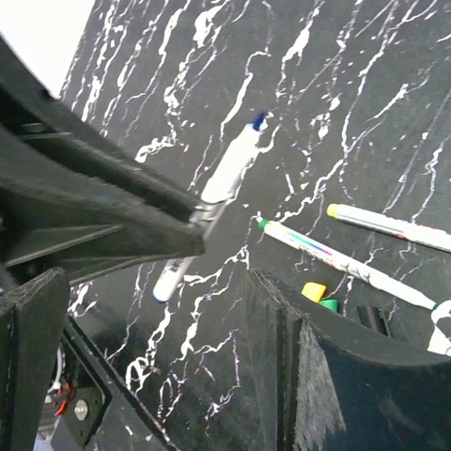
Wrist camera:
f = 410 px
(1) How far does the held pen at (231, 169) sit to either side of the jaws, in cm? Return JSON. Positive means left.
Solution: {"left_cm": -2.7}
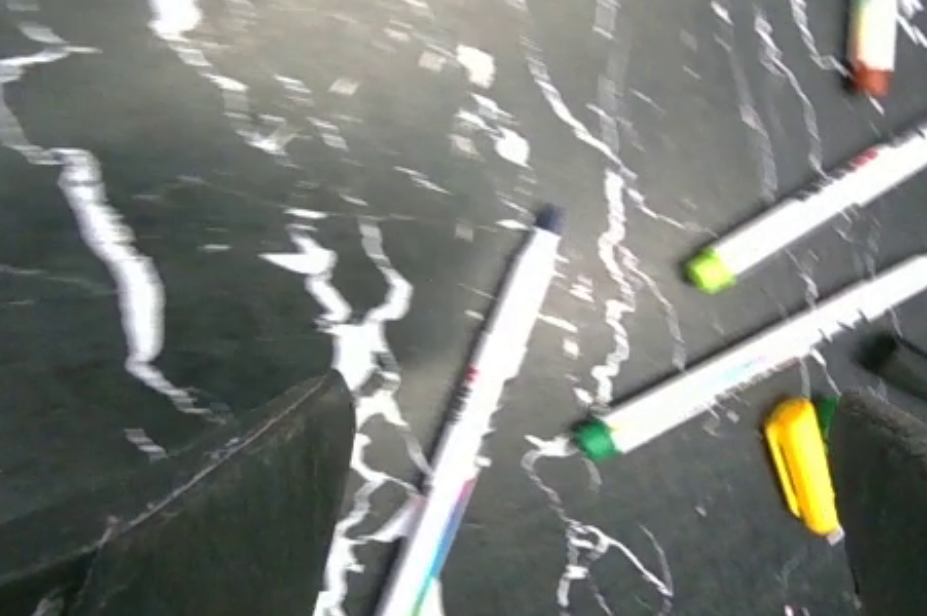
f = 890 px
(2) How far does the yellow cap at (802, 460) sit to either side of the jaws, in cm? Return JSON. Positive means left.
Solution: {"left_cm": -6.2}
